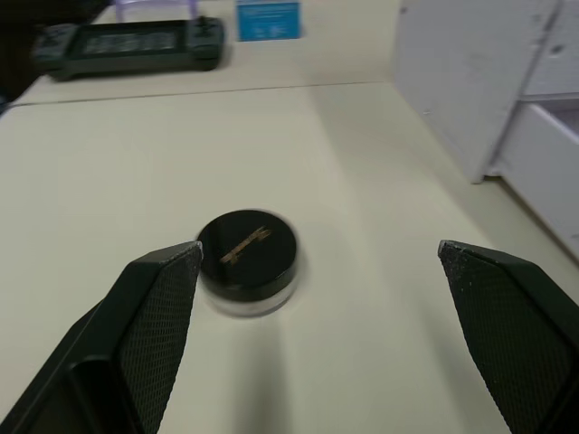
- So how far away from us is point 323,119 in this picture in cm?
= 33.9
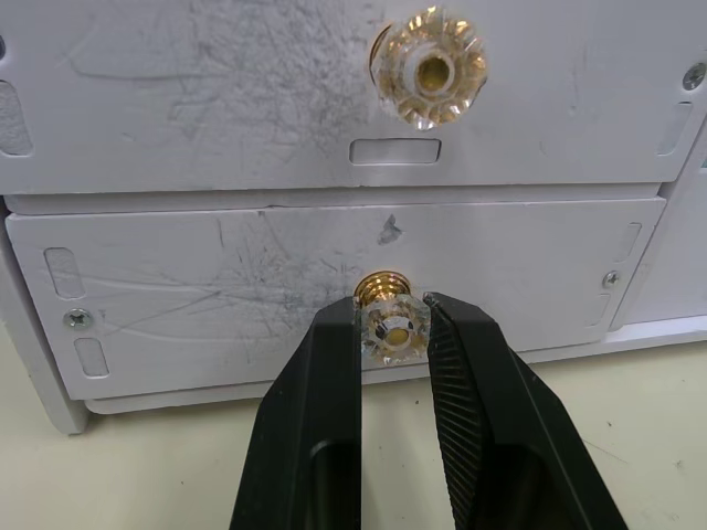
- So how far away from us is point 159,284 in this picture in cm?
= 9.2
